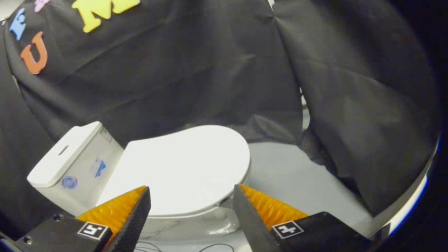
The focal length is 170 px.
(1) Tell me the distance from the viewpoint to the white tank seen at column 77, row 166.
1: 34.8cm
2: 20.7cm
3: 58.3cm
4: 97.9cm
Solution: 1
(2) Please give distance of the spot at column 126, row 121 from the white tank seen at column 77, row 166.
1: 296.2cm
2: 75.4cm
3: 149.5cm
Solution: 2
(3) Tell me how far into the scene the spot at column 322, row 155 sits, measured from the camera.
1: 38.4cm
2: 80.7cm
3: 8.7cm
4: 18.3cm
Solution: 2
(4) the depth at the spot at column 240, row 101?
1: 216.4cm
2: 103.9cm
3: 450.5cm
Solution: 2
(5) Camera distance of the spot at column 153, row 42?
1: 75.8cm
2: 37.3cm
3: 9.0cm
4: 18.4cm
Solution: 1
